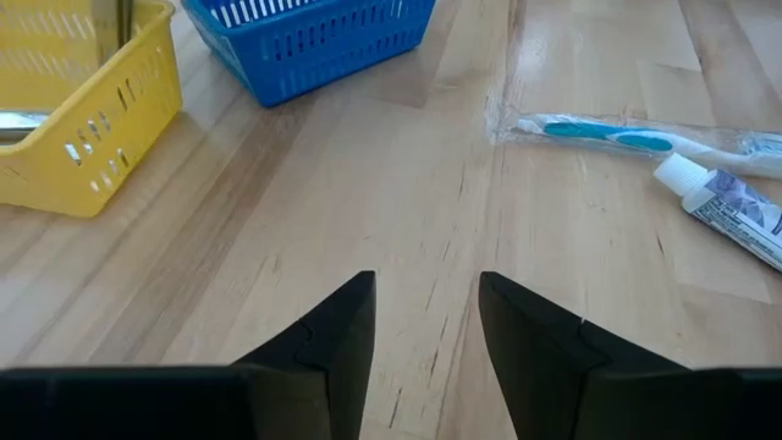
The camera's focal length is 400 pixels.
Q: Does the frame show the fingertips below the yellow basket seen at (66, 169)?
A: Yes
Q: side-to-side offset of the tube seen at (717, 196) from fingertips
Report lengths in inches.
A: Right 5.8 in
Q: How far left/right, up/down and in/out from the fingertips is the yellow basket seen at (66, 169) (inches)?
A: Left 5.8 in, up 0.8 in, forward 2.6 in
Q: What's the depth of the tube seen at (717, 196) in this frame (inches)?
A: 7.5 in
